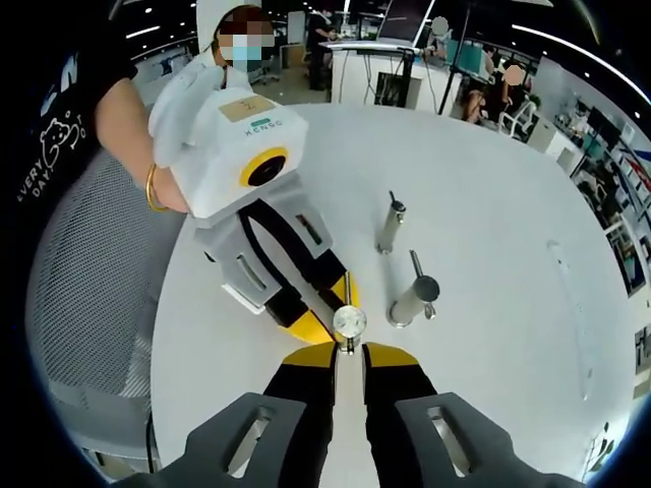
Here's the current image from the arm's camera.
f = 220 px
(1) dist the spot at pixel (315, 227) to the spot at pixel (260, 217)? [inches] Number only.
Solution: 1.6
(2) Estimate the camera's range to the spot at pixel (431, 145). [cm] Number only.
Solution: 35.4
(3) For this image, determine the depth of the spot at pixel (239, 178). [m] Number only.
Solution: 0.086
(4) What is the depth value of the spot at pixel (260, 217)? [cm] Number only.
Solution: 14.3
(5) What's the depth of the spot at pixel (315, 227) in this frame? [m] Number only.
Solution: 0.154
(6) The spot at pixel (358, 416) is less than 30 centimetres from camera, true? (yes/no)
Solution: yes
